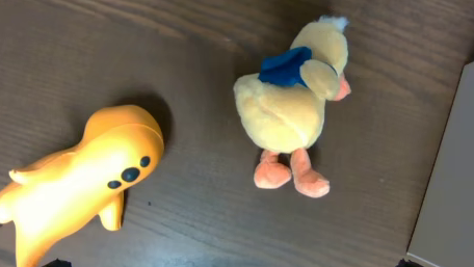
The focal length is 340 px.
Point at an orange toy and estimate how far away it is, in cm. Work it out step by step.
Pixel: (67, 189)
Opposite edges: (15, 234), (160, 133)
Span in pixels = √((160 - 15)² + (234 - 133)²) = 177 px
Actual span ≈ 13.0 cm
Depth = focal length × actual span / span in pixels = 340 × 13.0 / 177 = 25.0 cm
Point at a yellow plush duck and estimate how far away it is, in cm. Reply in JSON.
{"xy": [282, 94], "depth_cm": 25.1}
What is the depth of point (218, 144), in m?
0.309
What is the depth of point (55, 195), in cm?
24.2
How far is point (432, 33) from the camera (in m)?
0.316
